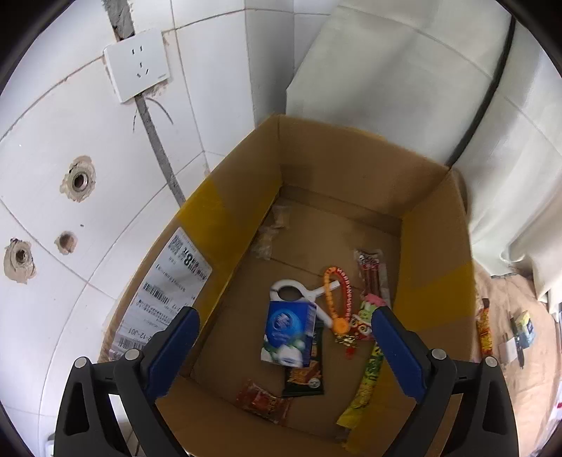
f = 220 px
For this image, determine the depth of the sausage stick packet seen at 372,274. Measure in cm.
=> 28.6
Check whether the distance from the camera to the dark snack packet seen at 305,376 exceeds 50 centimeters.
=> No
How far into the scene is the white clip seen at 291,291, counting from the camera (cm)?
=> 27.6
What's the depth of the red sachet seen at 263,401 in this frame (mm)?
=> 204
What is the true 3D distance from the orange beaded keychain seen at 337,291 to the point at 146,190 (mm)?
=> 319
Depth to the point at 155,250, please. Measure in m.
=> 0.143
